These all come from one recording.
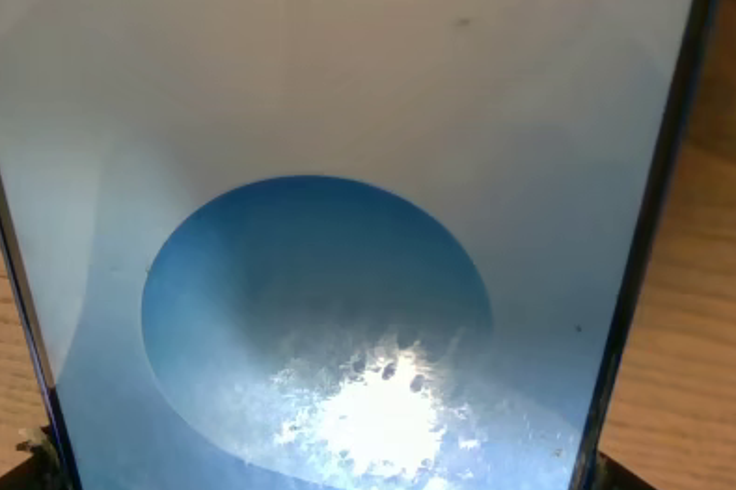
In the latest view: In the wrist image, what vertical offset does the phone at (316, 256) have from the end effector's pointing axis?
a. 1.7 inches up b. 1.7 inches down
a.

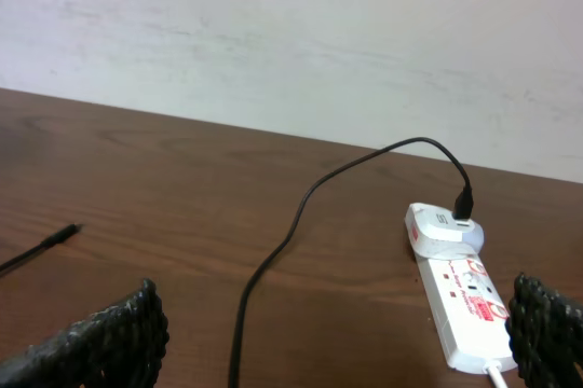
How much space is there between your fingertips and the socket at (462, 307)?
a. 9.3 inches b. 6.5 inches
a.

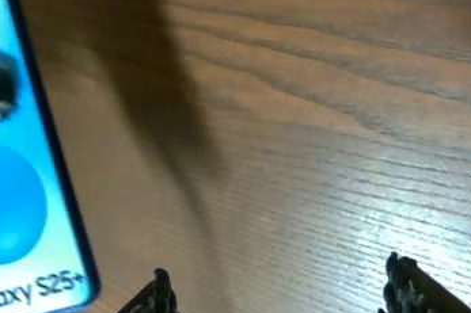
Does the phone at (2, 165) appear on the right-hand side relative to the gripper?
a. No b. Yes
a.

